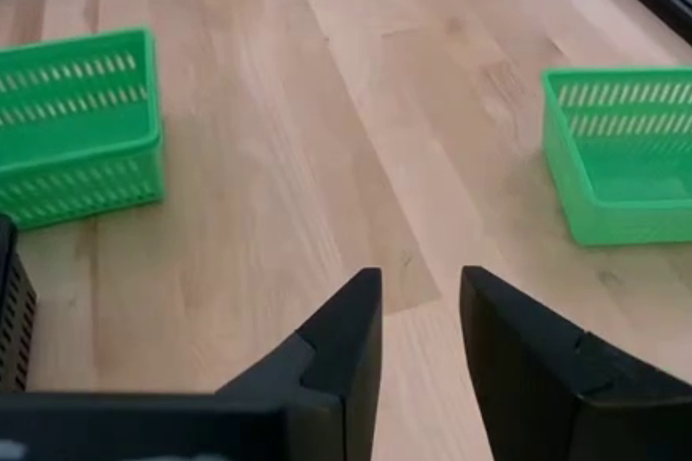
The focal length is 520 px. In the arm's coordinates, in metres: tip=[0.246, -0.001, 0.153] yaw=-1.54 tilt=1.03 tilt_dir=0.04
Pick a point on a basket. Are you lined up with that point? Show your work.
Basket: at (691, 156)
Where the gripper would land if it went straight down: (397, 456)
Offset right in the picture: about 0.210 m
Offset up in the picture: about 0.192 m
Picture right, in the arm's axes = (cos(yaw), sin(yaw)) = (cos(-1.54), sin(-1.54)) = (0.031, -1.000)
Picture up, in the arm's axes = (-sin(yaw), cos(yaw)) = (1.000, 0.031)
Move = offset right * picture right + offset up * picture up = 0.210 * (0.031, -1.000) + 0.192 * (1.000, 0.031) = (0.199, -0.204) m
New position = tip + move = (0.246, -0.001) + (0.199, -0.204) = (0.445, -0.205) m
Distance to move = sqrt(0.199^2 + (-0.204)^2) = 0.285 m
Lined up (within 0.02 m)? 0.285 >= 0.02, so no
